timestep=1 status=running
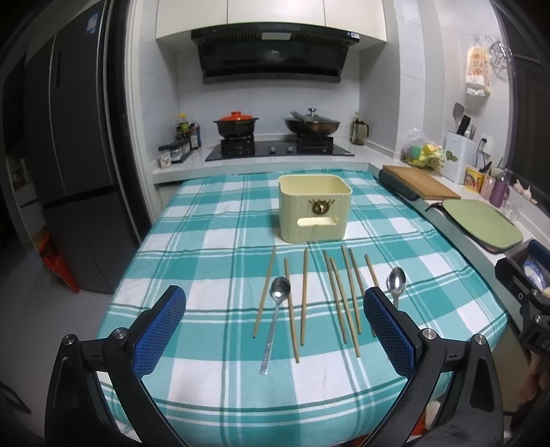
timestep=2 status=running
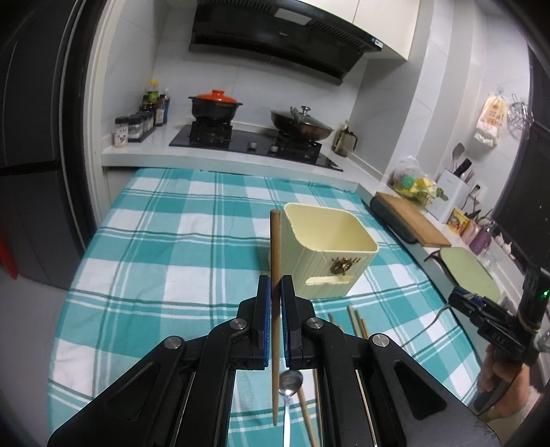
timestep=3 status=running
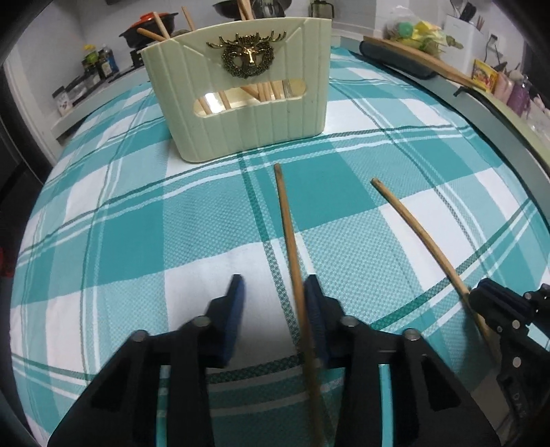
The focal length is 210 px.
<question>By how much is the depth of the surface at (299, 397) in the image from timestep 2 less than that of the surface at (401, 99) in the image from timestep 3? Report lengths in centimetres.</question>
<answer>4.3 centimetres</answer>
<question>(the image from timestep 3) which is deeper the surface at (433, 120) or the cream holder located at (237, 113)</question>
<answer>The surface at (433, 120)</answer>
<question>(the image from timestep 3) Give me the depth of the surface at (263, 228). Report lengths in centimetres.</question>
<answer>14.9 centimetres</answer>
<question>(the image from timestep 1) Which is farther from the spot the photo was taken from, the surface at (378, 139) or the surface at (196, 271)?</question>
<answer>The surface at (378, 139)</answer>
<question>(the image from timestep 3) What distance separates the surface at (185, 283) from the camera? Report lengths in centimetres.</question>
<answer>13.0 centimetres</answer>
